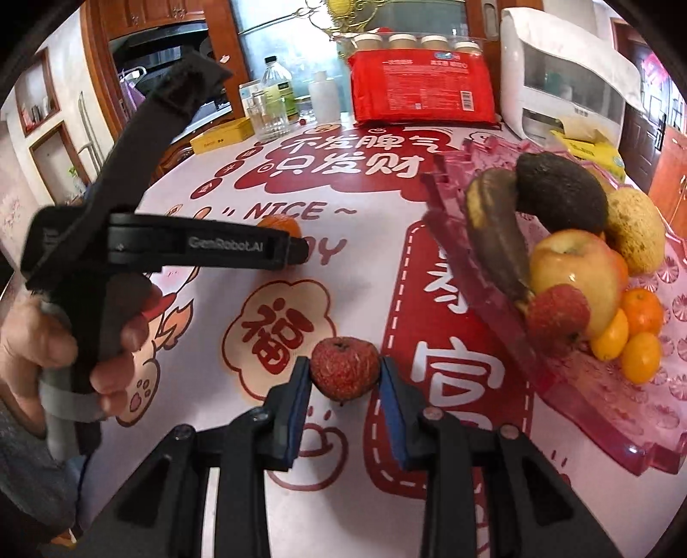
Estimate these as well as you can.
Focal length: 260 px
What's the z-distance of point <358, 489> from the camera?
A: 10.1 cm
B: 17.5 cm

A

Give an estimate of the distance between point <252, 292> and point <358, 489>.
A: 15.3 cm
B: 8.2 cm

A

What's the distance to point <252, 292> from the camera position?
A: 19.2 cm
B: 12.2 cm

A

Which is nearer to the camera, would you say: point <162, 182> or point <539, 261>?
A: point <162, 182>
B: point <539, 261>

B

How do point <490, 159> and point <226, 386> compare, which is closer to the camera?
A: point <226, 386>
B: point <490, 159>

A

